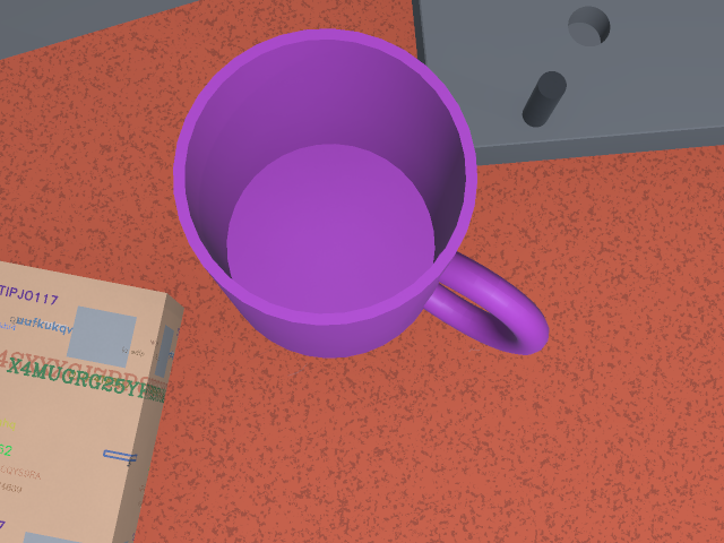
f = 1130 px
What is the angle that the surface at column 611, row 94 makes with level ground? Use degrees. ~0°.
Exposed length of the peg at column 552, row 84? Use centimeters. ~3.2cm.
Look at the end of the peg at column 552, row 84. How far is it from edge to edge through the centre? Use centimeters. ~0.9cm.
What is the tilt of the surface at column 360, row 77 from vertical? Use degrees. ~0°.
